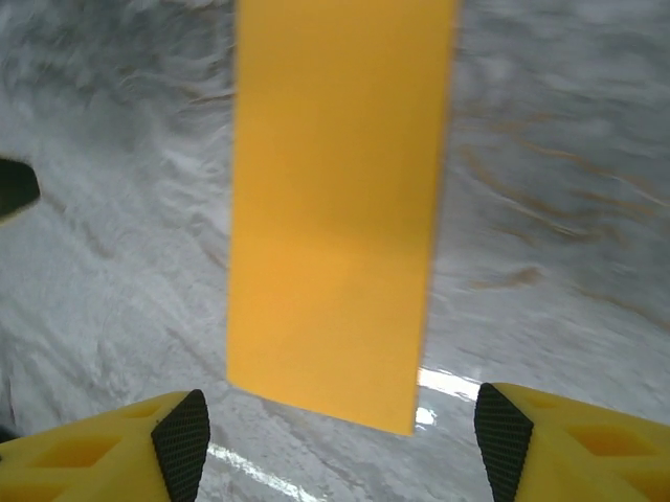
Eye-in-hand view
the point at 503,142 depth (from camera): 13.9 centimetres
the point at 225,319 distance from the paper near 335,209: 8.6 centimetres
the point at 503,142 → the point at 399,299 length: 6.9 centimetres
farther object (the point at 34,302 | the point at 424,163): the point at 34,302
farther of the point at 225,319 and the point at 420,380: the point at 225,319
the paper near 335,209 range from camera: 17.2 centimetres
distance camera to the point at 529,367: 14.4 centimetres
